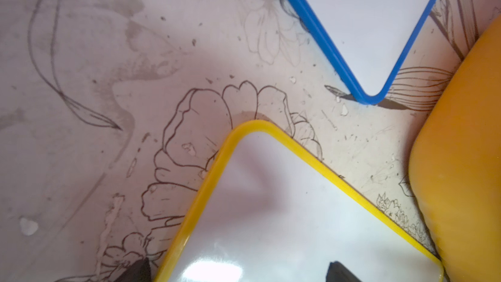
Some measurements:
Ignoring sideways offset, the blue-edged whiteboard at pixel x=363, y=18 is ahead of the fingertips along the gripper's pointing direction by 8.8 centimeters.
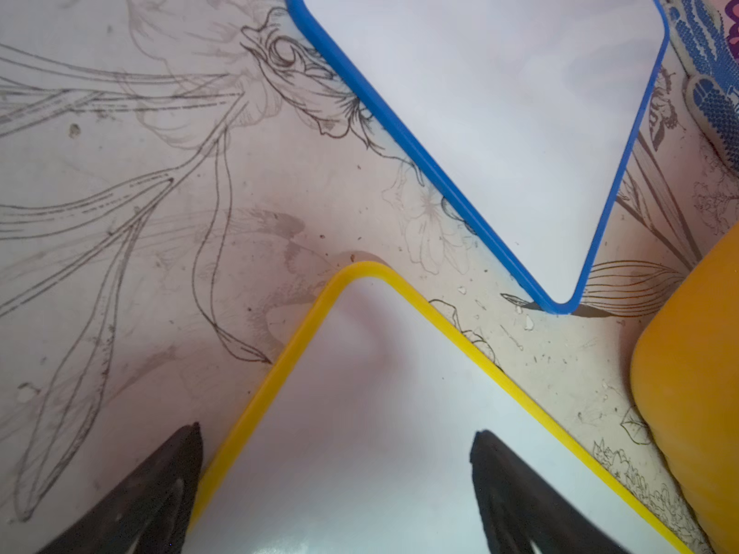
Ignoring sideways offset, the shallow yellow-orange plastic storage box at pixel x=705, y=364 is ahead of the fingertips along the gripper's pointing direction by 5.2 centimeters.
